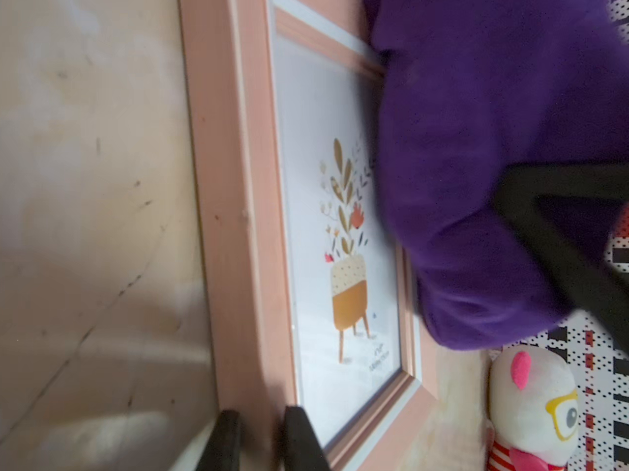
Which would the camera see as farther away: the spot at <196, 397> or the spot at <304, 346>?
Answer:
the spot at <304, 346>
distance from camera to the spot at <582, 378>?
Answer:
501 mm
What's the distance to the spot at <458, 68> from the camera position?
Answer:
126 mm
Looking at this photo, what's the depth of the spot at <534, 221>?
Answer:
133 mm
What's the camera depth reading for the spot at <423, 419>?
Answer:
198 mm
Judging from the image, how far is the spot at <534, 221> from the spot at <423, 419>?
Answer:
121 mm
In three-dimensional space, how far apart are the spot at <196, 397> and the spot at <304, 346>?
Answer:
43 mm
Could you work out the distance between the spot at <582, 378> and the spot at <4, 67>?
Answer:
636 mm
